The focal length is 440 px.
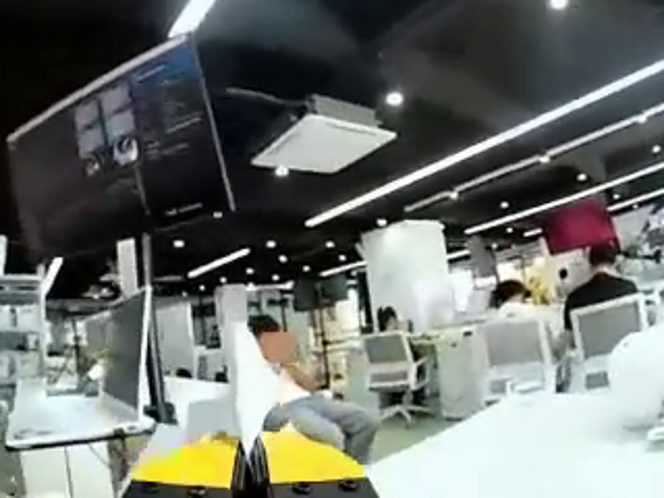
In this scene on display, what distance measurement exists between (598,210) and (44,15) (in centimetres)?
379.4

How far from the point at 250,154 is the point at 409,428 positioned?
106.46 inches

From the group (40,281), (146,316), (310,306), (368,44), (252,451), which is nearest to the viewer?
(252,451)

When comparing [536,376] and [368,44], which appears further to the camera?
[368,44]

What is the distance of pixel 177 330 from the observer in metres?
3.873

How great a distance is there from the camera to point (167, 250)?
485.2 centimetres

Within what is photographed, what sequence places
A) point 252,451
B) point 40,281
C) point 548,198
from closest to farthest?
1. point 252,451
2. point 40,281
3. point 548,198

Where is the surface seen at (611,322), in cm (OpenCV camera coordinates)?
(141.8, 36.3, 184.9)

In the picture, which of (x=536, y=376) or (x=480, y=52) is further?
(x=480, y=52)

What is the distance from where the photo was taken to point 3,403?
2051 mm

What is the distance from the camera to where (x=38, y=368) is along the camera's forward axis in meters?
3.853

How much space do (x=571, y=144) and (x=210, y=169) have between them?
5226 millimetres

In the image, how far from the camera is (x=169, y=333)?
12.944 feet

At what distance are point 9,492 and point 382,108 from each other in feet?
13.243

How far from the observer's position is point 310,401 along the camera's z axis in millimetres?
2470

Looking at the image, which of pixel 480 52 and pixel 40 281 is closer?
pixel 480 52

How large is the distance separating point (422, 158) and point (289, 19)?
252.8 centimetres

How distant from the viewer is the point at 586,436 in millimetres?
648

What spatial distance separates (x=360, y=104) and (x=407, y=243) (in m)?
2.675

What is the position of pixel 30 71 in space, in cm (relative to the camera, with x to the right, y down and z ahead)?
(-203.0, -125.1, 231.0)

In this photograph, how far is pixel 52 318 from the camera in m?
4.226

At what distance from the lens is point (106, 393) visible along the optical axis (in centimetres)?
84.7

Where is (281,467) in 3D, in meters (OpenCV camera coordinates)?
(-0.009, 0.049, 0.088)
